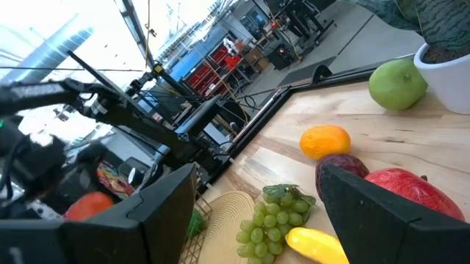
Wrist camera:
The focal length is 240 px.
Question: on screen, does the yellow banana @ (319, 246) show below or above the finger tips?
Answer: below

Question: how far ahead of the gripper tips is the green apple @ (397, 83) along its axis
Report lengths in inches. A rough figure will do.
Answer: 9 inches

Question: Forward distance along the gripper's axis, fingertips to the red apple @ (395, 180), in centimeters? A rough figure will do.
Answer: 7 centimeters

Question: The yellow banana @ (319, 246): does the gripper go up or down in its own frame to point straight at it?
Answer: down

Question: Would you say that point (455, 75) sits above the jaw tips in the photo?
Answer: yes

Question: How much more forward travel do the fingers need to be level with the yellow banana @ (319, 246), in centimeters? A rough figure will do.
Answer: 10 centimeters

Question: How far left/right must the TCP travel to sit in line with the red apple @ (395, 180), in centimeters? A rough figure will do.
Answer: right: 12 centimeters

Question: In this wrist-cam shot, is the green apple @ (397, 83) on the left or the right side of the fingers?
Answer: right

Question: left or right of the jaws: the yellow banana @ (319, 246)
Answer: right

